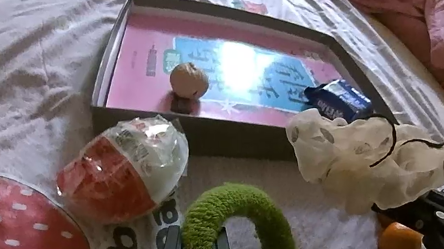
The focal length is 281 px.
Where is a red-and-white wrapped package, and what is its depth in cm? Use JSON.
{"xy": [125, 176], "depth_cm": 13.1}
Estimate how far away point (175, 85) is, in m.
0.218
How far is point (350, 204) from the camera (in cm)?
11.8
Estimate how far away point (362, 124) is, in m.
0.108
